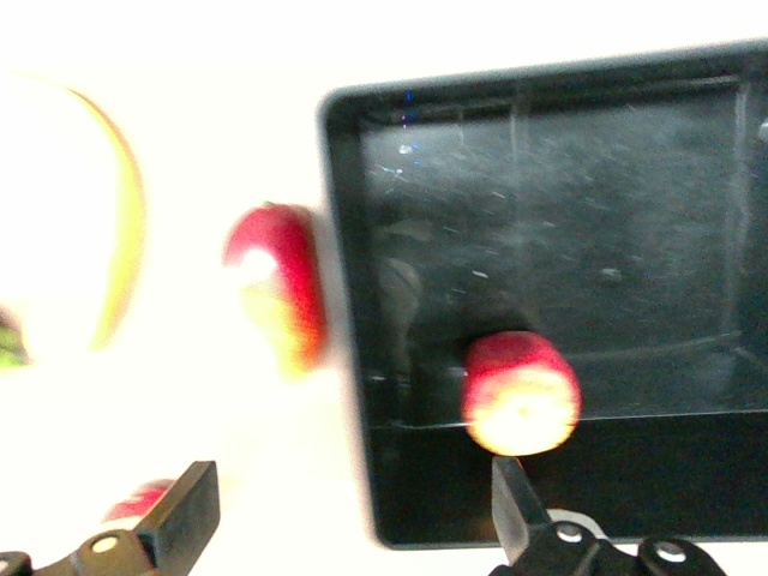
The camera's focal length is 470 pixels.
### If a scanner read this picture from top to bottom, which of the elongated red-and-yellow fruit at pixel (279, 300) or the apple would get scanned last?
The apple

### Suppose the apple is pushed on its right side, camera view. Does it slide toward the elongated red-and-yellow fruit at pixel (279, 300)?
Yes

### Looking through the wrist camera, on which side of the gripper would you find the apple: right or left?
Right

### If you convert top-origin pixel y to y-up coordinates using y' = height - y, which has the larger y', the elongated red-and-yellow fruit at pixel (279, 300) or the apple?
The elongated red-and-yellow fruit

